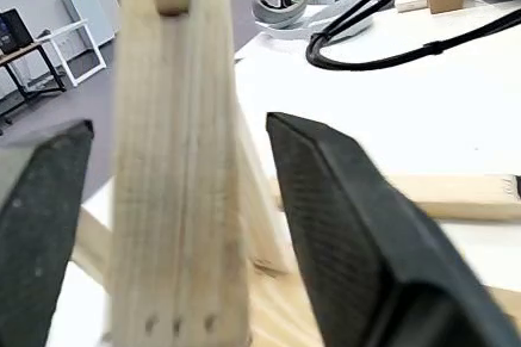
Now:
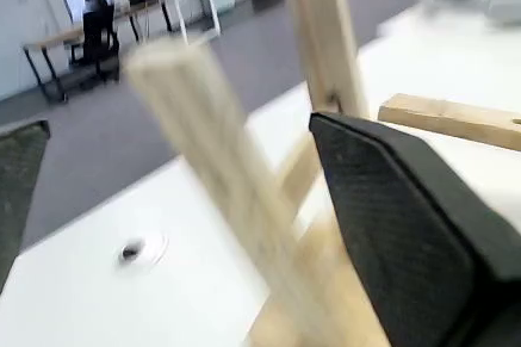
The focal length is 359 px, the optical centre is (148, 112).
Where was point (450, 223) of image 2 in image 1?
on the gripper
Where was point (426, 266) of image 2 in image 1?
on the gripper
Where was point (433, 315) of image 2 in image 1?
on the gripper
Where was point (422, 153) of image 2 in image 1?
on the gripper
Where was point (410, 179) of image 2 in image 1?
on the gripper
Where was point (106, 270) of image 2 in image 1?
out of view
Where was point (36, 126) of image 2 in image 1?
on the gripper
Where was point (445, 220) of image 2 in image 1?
on the gripper
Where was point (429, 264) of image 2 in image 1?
on the gripper
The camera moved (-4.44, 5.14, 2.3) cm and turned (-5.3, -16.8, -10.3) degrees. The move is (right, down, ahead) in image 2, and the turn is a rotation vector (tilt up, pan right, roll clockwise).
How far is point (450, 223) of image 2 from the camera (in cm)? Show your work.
Match in image 1: it moves with the camera, so can't triangulate
Depth ≈ 5.4 cm
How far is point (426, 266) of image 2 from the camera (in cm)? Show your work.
Match in image 1: it moves with the camera, so can't triangulate
Depth ≈ 5.8 cm
